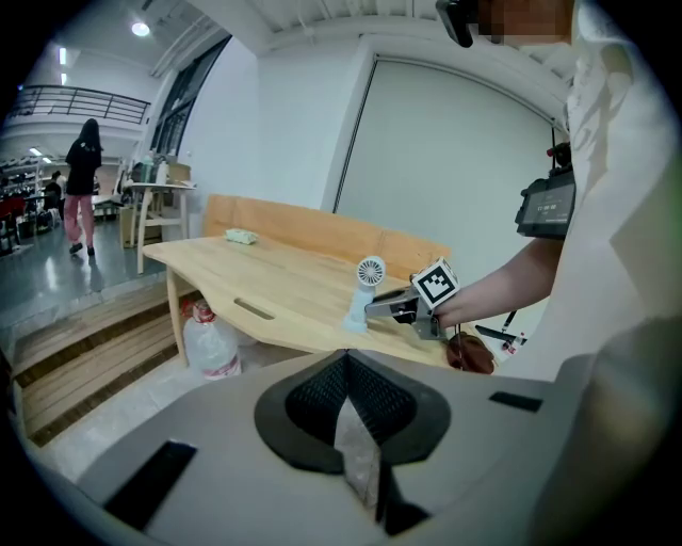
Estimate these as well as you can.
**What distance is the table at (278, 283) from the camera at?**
504 mm.

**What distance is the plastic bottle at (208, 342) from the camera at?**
533 mm.

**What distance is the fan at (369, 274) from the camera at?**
330 mm.

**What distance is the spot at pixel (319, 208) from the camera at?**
1026 mm.

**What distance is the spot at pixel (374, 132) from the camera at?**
997 mm.

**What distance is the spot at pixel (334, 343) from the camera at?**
312 mm.

